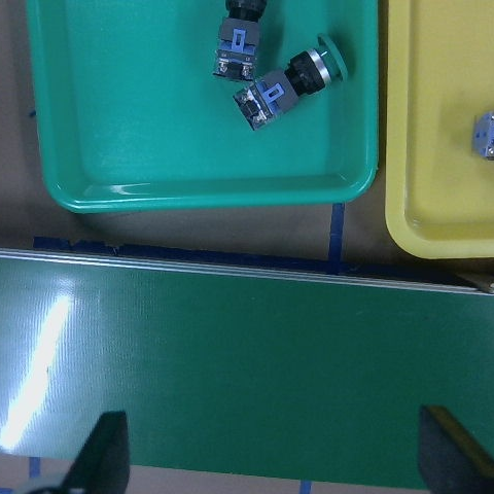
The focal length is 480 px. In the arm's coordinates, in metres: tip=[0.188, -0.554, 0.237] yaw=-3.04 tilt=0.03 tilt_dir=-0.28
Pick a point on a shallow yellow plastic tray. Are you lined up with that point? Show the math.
Shallow yellow plastic tray: at (466, 59)
Going straight down, the gripper lands at: (259, 306)
Gap right in the picture ≈ 0.161 m
Gap up in the picture ≈ 0.176 m
Picture right, in the arm's axes = (cos(yaw), sin(yaw)) = (cos(-3.04), sin(-3.04)) = (-0.995, -0.101)
Picture up, in the arm's axes = (-sin(yaw), cos(yaw)) = (0.101, -0.995)
Move = gap right × picture right + gap up × picture up = 0.161 × (-0.995, -0.101) + 0.176 × (0.101, -0.995) = (-0.142, -0.191) m
Target = tip + move = (0.188, -0.554) + (-0.142, -0.191) = (0.046, -0.745) m
Length of the move = √((-0.142)² + (-0.191)²) = 0.238 m
Lined up (within 0.02 m)? 0.238 ≥ 0.02, so no
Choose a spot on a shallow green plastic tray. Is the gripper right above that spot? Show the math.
Shallow green plastic tray: at (142, 131)
Going straight down, the gripper lands at: (259, 306)
Gap right in the picture ≈ -0.088 m
Gap up in the picture ≈ 0.129 m
Picture right, in the arm's axes = (cos(yaw), sin(yaw)) = (cos(-3.04), sin(-3.04)) = (-0.995, -0.101)
Picture up, in the arm's axes = (-sin(yaw), cos(yaw)) = (0.101, -0.995)
Move = gap right × picture right + gap up × picture up = -0.088 × (-0.995, -0.101) + 0.129 × (0.101, -0.995) = (0.101, -0.119) m
Target = tip + move = (0.188, -0.554) + (0.101, -0.119) = (0.289, -0.673) m
Length of the move = √(0.101² + (-0.119)²) = 0.156 m
Lined up (within 0.02 m)? 0.156 ≥ 0.02, so no
